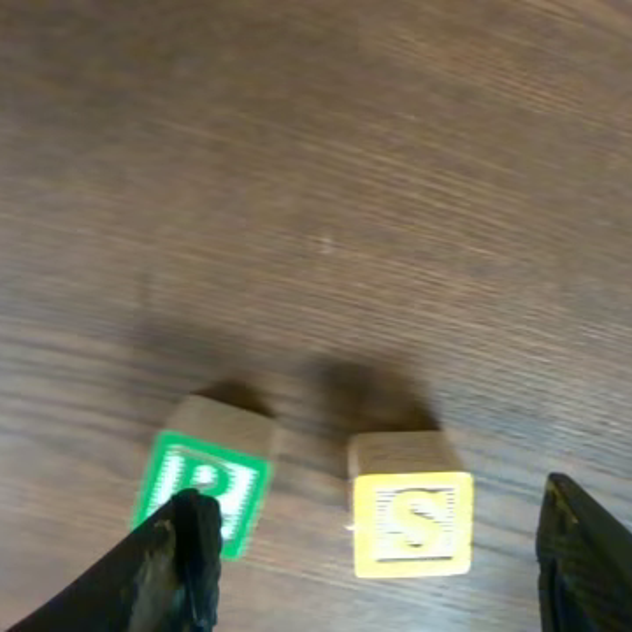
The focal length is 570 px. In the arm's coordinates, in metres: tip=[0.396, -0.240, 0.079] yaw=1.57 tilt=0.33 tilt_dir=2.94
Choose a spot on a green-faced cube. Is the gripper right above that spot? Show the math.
Green-faced cube: at (211, 450)
Spot straight below the gripper: (336, 388)
Error right in the picture: about -0.033 m
Error up in the picture: about -0.008 m
Picture right, in the arm's axes = (cos(yaw), sin(yaw)) = (cos(1.57), sin(1.57)) = (0.001, 1.000)
Picture up, in the arm's axes = (-sin(yaw), cos(yaw)) = (-1.000, 0.001)
Move = error right * picture right + error up * picture up = -0.033 * (0.001, 1.000) + (-0.008) * (-1.000, 0.001) = (0.008, -0.033) m
Goal = tip + move = (0.396, -0.240) + (0.008, -0.033) = (0.404, -0.273) m
Distance to move = sqrt(0.008^2 + (-0.033)^2) = 0.034 m
Lined up (within 0.02 m)? 0.034 >= 0.02, so no
